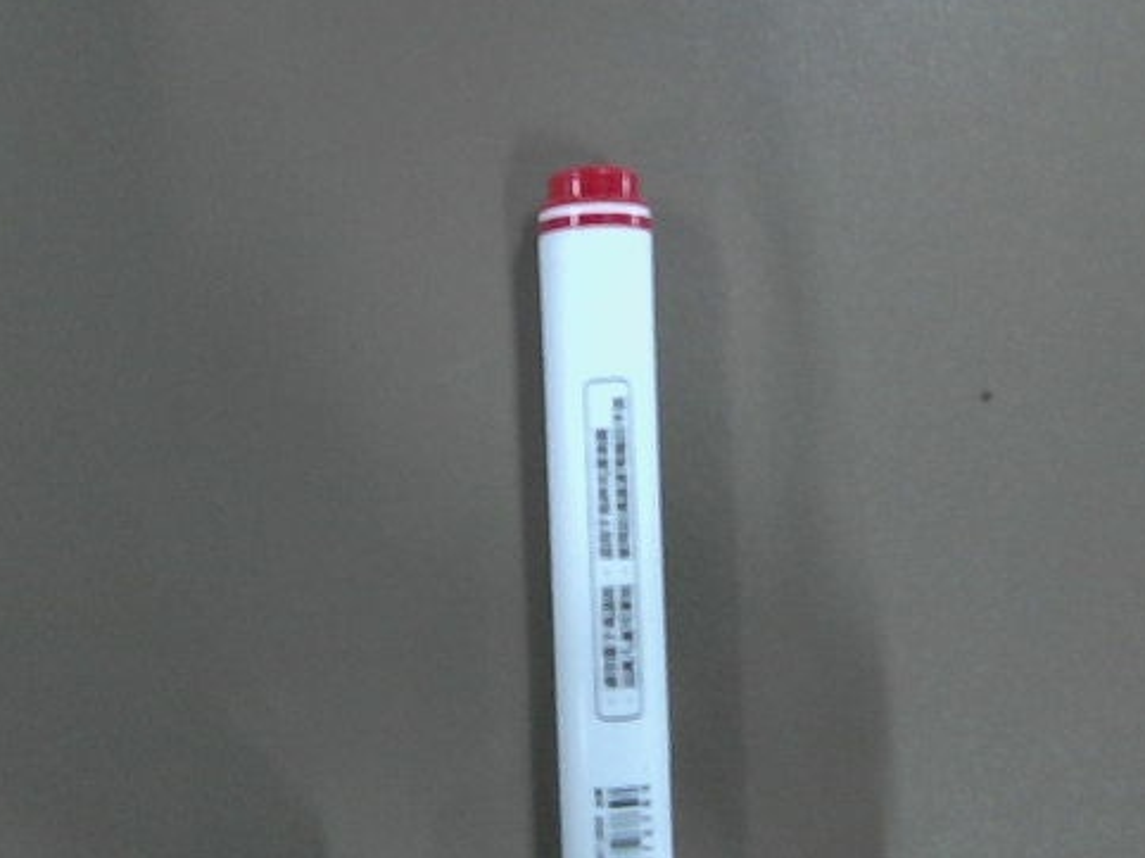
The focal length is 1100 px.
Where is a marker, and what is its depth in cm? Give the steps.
Position in the image: (595, 219)
Edges: (552, 555), (661, 551)
Span in pixels = √((661 - 552)² + (555 - 551)²) = 109 px
True span ≈ 1.5 cm
Depth = focal length · true span / span in pixels = 1100 · 1.5 / 109 = 15.1 cm
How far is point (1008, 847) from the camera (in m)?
0.160
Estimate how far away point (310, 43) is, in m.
0.161
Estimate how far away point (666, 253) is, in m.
0.162
